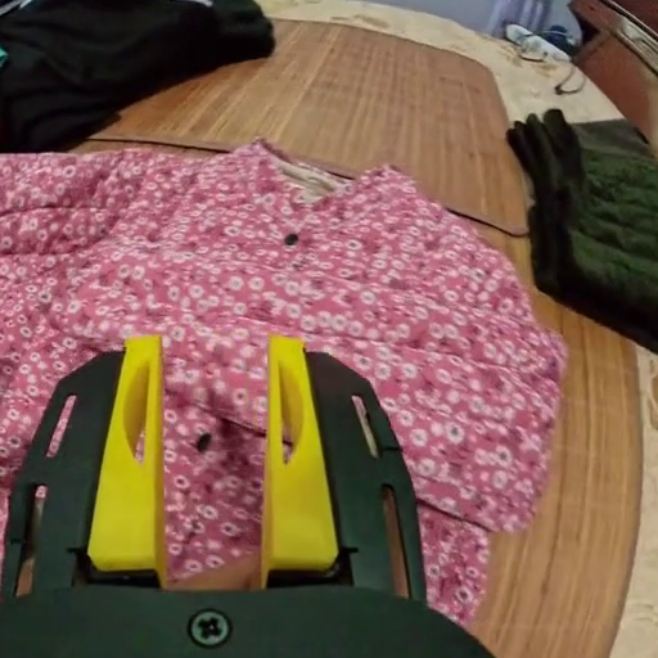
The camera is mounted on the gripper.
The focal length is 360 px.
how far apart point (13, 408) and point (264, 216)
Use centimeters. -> Straight line: 37.4 cm.
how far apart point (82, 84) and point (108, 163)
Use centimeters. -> Straight line: 30.3 cm.
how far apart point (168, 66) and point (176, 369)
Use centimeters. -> Straight line: 70.5 cm.
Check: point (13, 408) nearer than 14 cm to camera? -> nope
